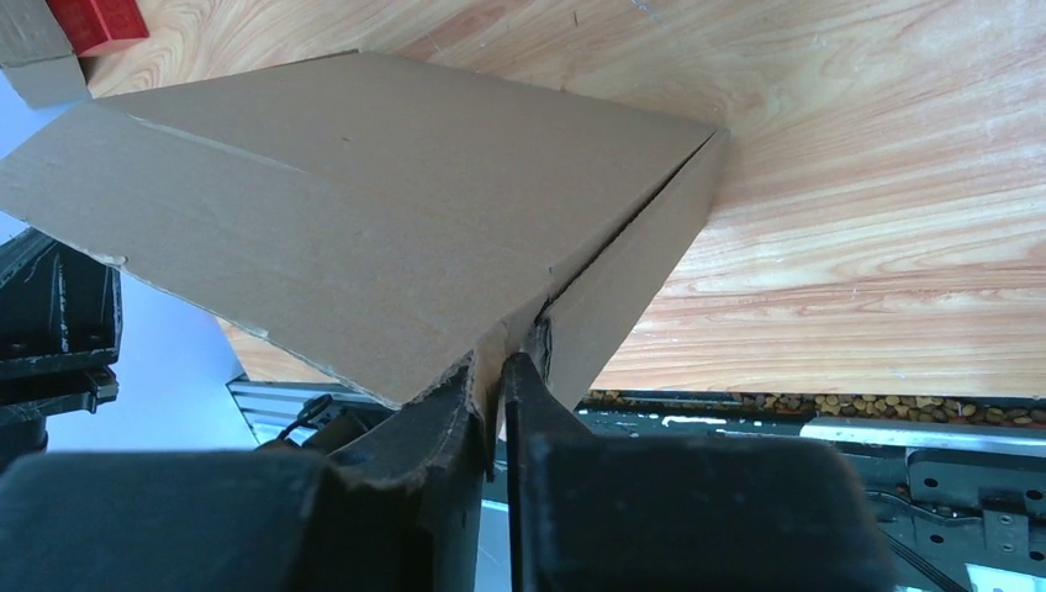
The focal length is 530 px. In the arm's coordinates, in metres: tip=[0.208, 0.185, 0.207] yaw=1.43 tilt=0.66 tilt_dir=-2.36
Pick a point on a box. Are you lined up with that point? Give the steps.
Box: at (370, 210)
Going straight down, the gripper lands at: (694, 183)
Gap right in the image ≈ -0.056 m
Gap up in the image ≈ 0.030 m (measured in the arm's xy plane; from this camera angle, the point appears below the landing spot)
Image right, in the arm's axes = (cos(yaw), sin(yaw)) = (cos(1.43), sin(1.43)) = (0.140, 0.990)
Image up, in the arm's axes = (-sin(yaw), cos(yaw)) = (-0.990, 0.140)
Move = gap right × image right + gap up × image up = -0.056 × (0.140, 0.990) + 0.030 × (-0.990, 0.140) = (-0.038, -0.051) m
New position = tip + move = (0.208, 0.185) + (-0.038, -0.051) = (0.170, 0.134) m
Length of the move = √((-0.038)² + (-0.051)²) = 0.064 m
Lined up (within 0.02 m)? 0.064 ≥ 0.02, so no
